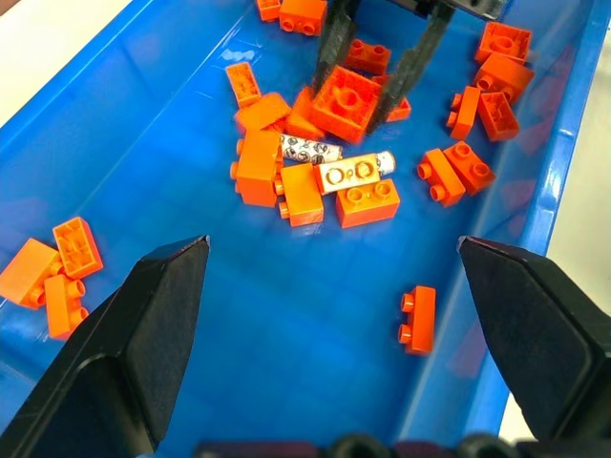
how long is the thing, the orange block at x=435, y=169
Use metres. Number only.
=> 0.032
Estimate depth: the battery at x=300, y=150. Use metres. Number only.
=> 0.215
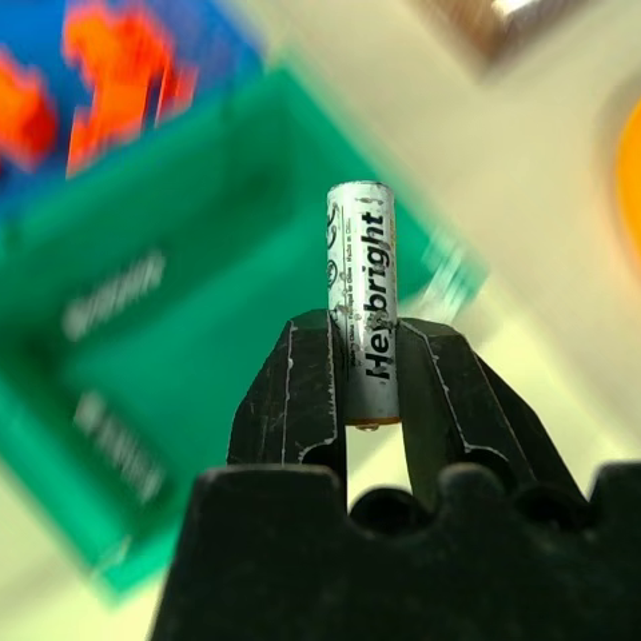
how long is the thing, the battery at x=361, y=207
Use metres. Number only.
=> 0.053
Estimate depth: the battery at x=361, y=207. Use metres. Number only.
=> 0.115
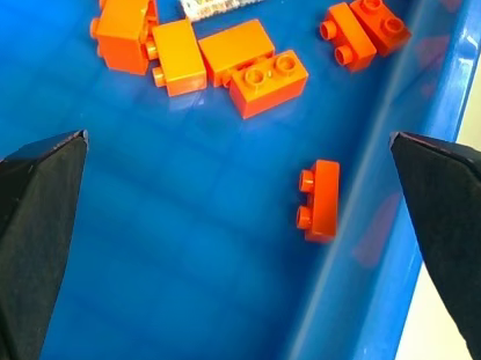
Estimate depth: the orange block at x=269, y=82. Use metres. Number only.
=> 0.194
